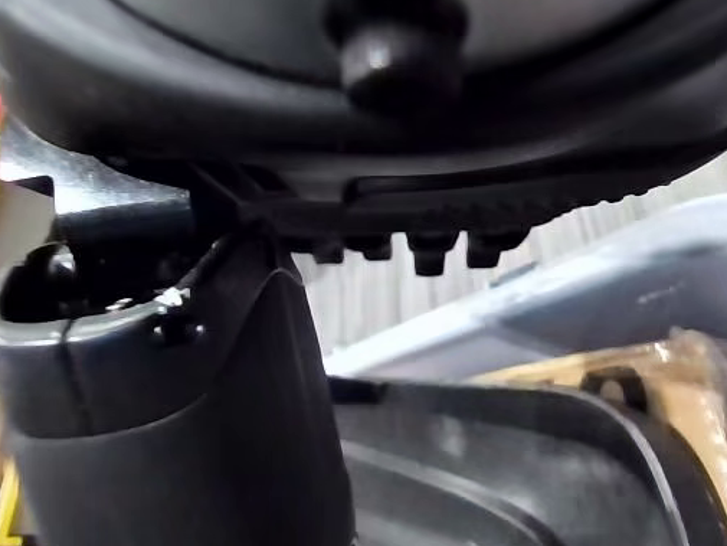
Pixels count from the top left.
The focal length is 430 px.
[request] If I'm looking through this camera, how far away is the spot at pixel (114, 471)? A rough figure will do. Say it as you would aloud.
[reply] five centimetres
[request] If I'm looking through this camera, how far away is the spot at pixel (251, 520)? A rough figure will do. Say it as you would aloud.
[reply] six centimetres
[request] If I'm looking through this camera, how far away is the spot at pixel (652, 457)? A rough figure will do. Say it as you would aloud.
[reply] fourteen centimetres
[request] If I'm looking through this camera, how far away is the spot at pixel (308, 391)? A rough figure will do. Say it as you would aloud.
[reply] seven centimetres
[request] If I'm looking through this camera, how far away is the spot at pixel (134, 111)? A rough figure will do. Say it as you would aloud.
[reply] five centimetres
